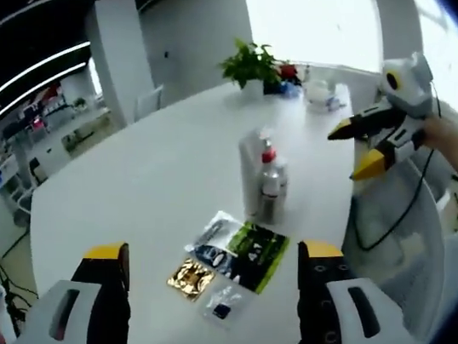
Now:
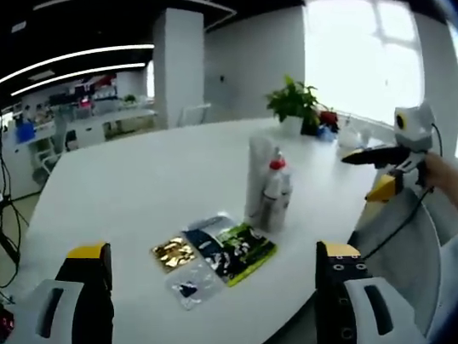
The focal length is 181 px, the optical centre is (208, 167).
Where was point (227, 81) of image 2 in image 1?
[172, 56]
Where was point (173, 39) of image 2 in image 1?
[108, 30]
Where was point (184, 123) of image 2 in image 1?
[141, 112]
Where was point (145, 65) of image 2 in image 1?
[85, 63]
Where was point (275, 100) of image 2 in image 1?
[231, 67]
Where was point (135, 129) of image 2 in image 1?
[93, 131]
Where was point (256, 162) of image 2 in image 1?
[248, 162]
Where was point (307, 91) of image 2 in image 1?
[262, 50]
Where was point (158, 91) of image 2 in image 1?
[106, 86]
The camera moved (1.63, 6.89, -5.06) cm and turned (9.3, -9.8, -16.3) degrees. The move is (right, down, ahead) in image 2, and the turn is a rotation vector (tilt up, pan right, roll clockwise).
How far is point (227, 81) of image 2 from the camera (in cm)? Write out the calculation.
In image 1: (172, 56)
Lens distortion: too large to triangulate
Depth by eye ≈ 315.5 cm
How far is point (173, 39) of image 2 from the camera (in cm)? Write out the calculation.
In image 1: (108, 30)
Lens distortion: too large to triangulate
Depth by eye ≈ 226.1 cm
